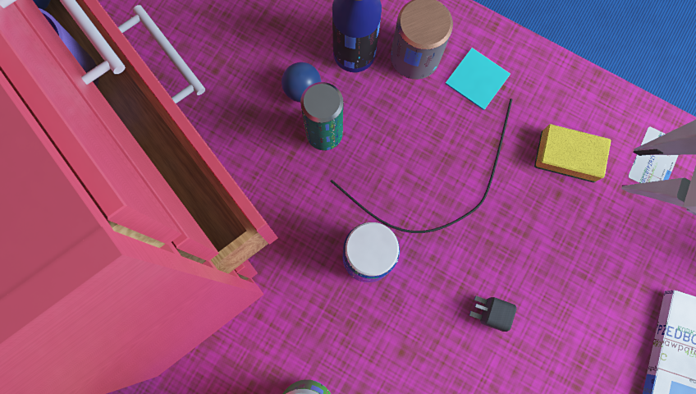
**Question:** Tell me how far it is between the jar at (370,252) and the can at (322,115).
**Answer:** 17.7 cm

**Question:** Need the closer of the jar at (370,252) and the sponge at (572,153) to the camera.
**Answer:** the jar

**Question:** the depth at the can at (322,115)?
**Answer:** 72.5 cm

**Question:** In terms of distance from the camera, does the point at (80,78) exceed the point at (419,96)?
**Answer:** no

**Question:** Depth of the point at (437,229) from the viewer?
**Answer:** 83.1 cm

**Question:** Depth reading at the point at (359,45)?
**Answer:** 79.1 cm

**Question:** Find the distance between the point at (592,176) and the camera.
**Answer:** 82.7 cm

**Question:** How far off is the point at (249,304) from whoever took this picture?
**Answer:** 79.2 cm

